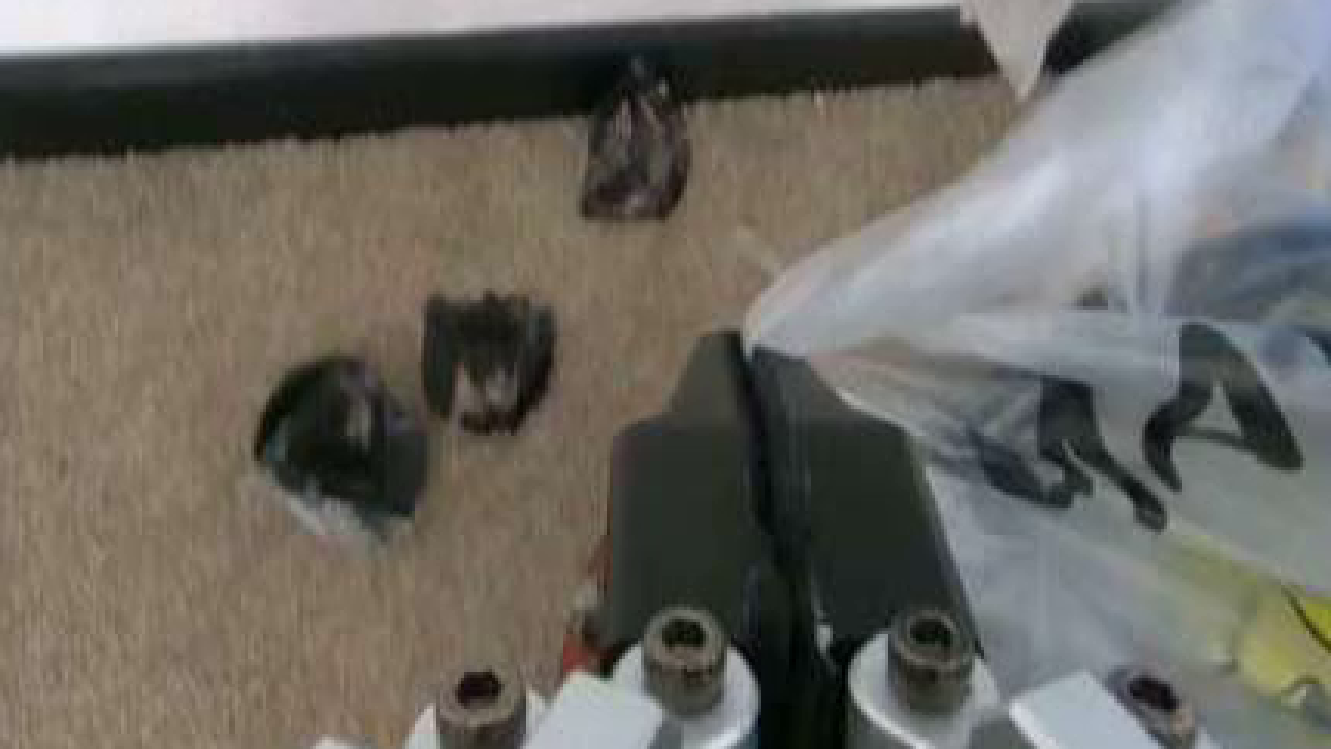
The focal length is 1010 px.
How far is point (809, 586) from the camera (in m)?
0.099
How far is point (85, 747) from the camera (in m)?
0.385
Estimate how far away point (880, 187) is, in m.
0.603
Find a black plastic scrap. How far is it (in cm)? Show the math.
Position in the image: (487, 348)
Edge pixels: (425, 363), (552, 363)
Span in the image = 552 - 425 = 127 px
Physical span: about 6.1 cm
Depth = focal length * physical span / span in the image = 1010 * 6.1 / 127 = 48.5 cm
